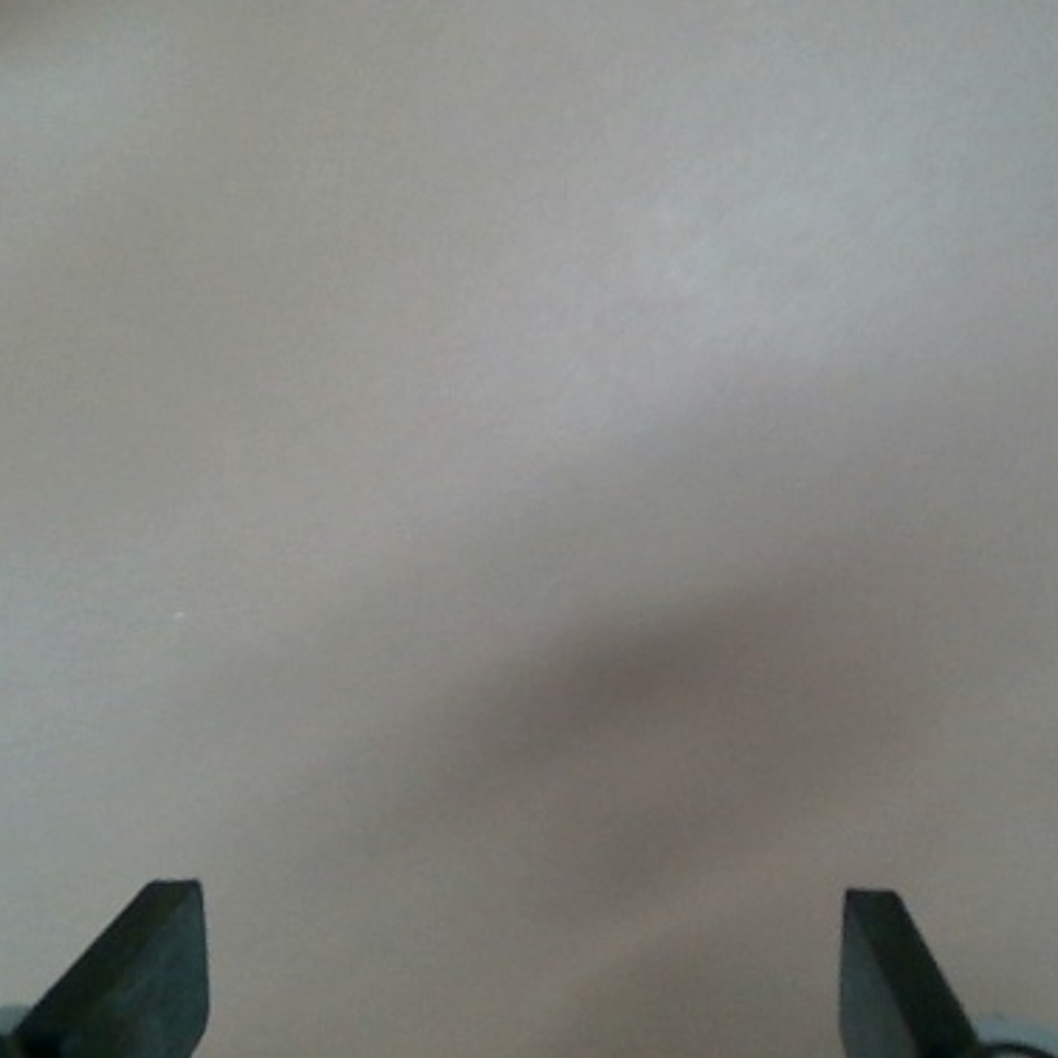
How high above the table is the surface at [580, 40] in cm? 0.0cm
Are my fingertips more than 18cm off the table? Yes
